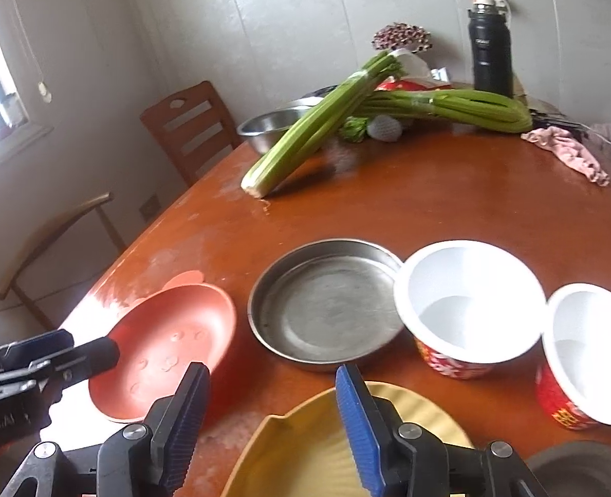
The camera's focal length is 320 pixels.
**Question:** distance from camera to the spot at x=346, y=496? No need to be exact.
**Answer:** Approximately 14cm

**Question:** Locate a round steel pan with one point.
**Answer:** x=326, y=305

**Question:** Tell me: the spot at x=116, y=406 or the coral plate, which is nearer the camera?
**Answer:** The spot at x=116, y=406

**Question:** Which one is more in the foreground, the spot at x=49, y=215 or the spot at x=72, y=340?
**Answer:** The spot at x=72, y=340

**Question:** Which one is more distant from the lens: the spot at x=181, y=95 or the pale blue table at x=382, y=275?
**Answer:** Can't see any pale blue table

